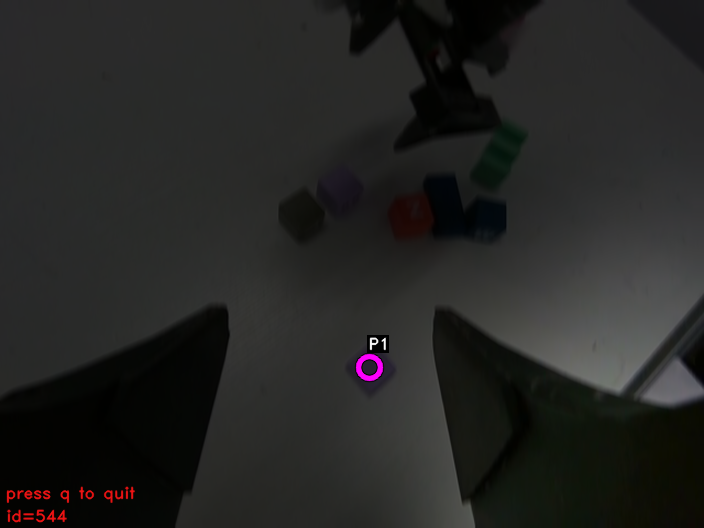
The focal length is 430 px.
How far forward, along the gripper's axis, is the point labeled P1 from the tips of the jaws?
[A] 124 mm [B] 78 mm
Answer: [B] 78 mm
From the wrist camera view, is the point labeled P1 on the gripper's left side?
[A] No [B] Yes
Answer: [A] No
